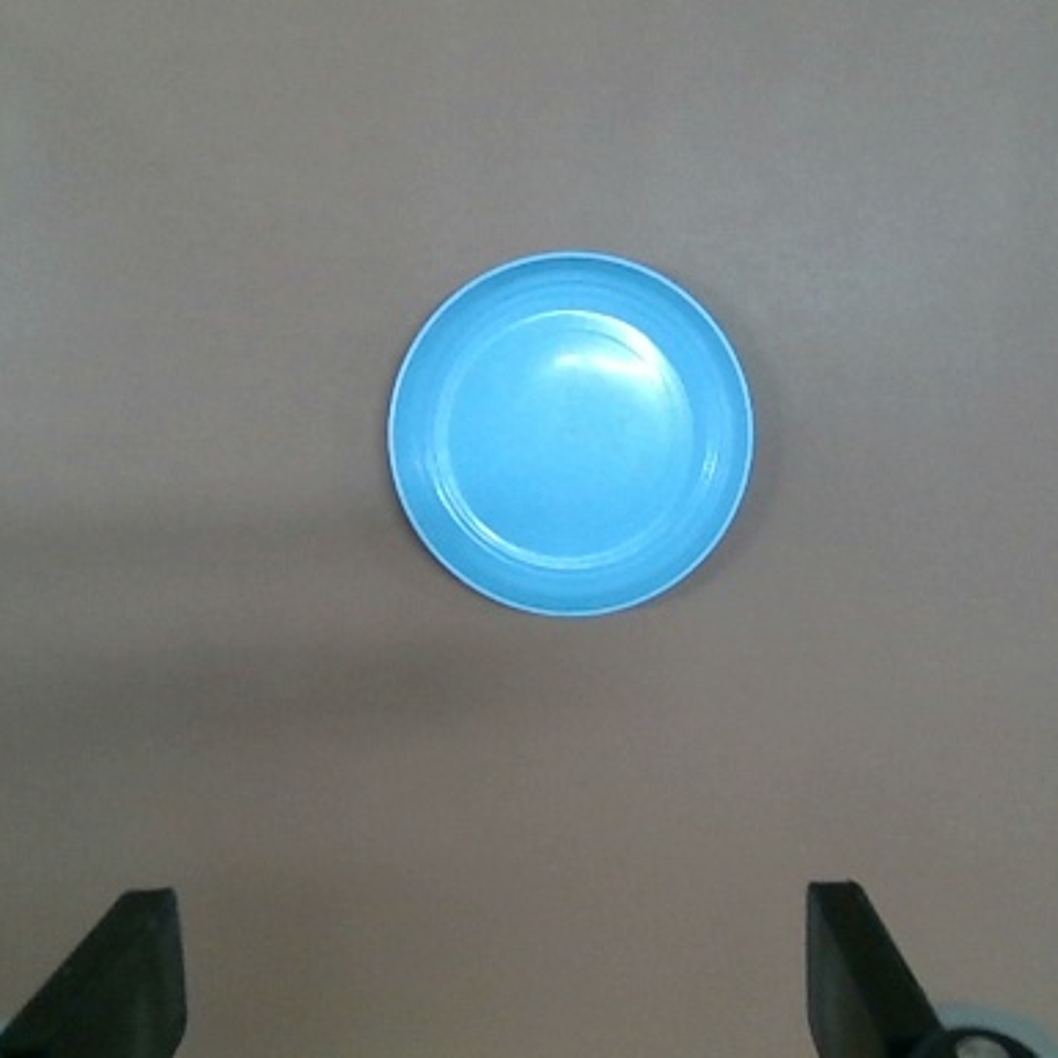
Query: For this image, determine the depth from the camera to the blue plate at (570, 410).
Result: Approx. 59.1 centimeters.
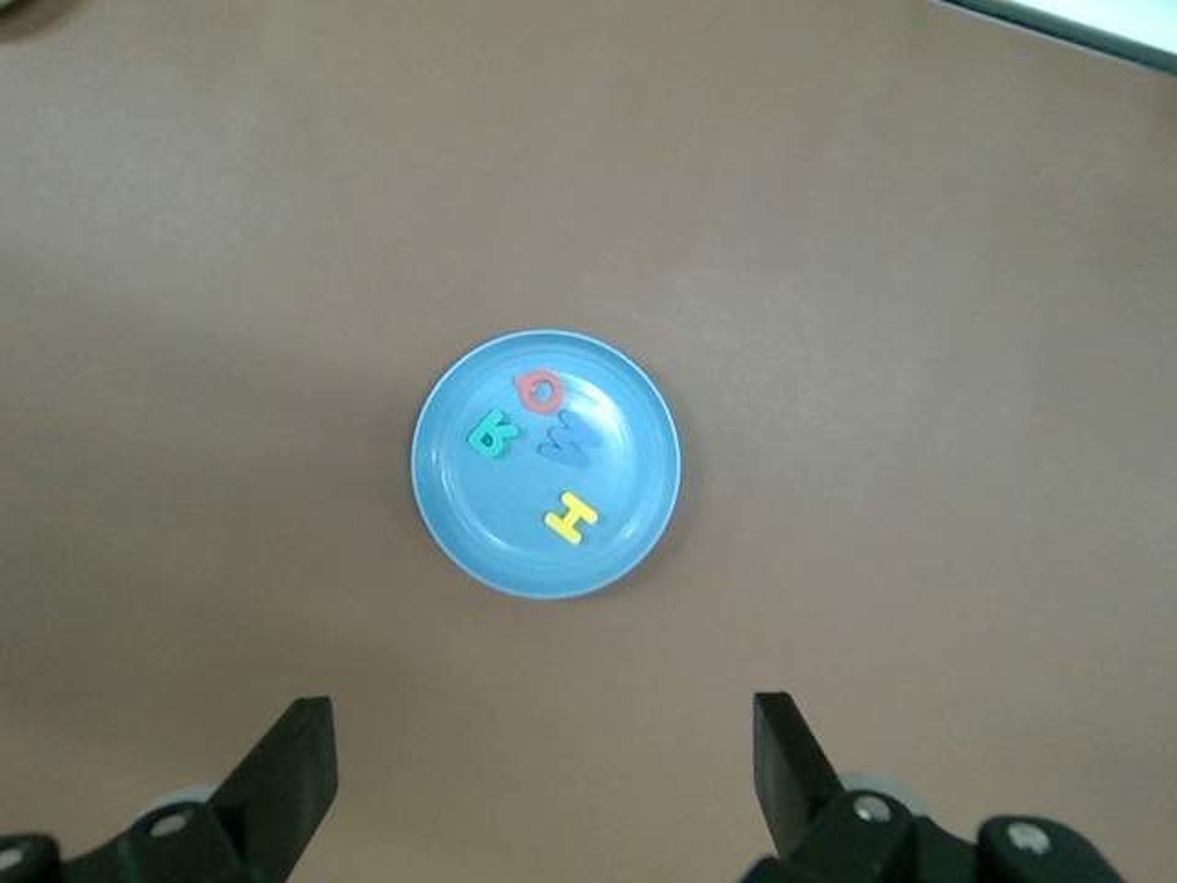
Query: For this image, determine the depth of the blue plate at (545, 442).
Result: Approx. 53.4 centimeters.
